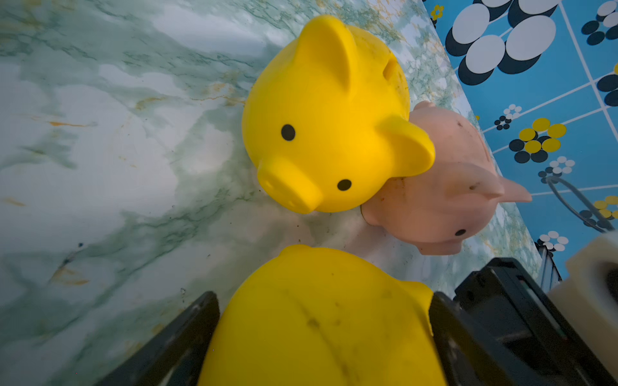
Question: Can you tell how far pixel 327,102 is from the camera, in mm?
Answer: The camera sees pixel 327,102 at a depth of 105 mm.

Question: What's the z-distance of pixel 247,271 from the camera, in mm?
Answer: The camera is separated from pixel 247,271 by 133 mm.

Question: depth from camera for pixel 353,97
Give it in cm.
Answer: Pixel 353,97 has a depth from the camera of 10.4 cm.

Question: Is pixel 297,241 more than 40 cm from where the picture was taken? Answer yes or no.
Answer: No.

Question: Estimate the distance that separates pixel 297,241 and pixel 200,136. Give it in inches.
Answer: The 3D distance between pixel 297,241 and pixel 200,136 comes to 3.7 in.

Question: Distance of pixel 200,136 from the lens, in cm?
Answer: Seen from the camera, pixel 200,136 lies at a depth of 13.9 cm.

